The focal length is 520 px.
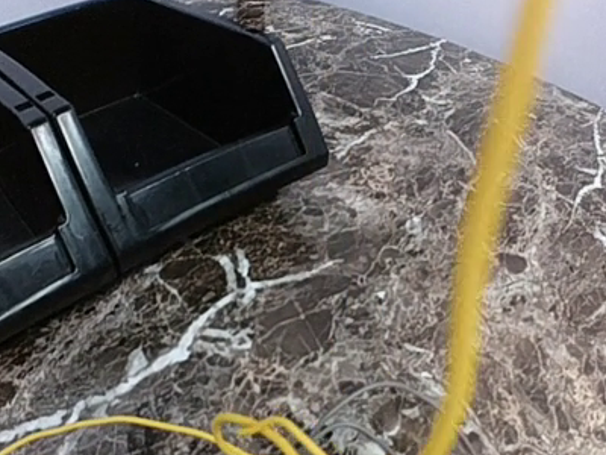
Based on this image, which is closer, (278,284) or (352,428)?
(352,428)

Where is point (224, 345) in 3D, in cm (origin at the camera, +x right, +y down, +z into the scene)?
(-3.1, 4.7, 20.1)

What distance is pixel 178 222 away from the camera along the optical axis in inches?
8.16

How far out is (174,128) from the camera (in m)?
0.320

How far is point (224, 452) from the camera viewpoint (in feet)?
0.545

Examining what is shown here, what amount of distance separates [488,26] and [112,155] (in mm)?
454

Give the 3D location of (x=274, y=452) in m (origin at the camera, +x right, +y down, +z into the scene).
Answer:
(-0.009, 0.078, 0.168)

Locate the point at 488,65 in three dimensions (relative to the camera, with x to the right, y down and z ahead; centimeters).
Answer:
(18.0, -15.8, 46.9)

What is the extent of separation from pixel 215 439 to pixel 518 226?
202mm

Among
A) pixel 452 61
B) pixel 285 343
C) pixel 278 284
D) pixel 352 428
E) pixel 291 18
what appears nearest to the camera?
pixel 352 428

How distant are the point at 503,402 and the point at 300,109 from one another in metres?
0.161

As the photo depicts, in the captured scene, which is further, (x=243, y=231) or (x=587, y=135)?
(x=587, y=135)

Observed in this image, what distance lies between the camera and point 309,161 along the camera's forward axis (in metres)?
0.250

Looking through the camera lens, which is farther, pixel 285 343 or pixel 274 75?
pixel 274 75

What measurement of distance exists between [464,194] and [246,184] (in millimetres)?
137

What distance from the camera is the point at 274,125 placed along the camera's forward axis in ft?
0.867

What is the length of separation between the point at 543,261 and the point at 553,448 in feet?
0.362

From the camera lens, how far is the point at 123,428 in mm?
168

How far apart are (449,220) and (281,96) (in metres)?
0.111

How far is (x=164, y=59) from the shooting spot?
1.016 ft

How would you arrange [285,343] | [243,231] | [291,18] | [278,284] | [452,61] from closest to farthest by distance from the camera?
[285,343] → [278,284] → [243,231] → [452,61] → [291,18]

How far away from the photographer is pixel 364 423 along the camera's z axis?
18.0 centimetres

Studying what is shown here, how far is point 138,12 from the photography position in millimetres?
307
